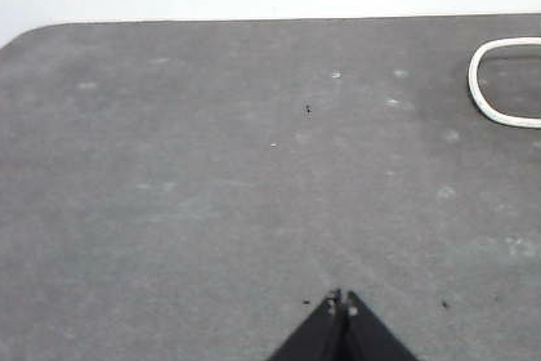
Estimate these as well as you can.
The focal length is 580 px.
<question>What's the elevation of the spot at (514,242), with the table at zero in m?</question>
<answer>About 0.000 m</answer>
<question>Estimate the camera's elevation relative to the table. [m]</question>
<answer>About 0.216 m</answer>
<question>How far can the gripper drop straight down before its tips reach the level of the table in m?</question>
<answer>About 0.122 m</answer>
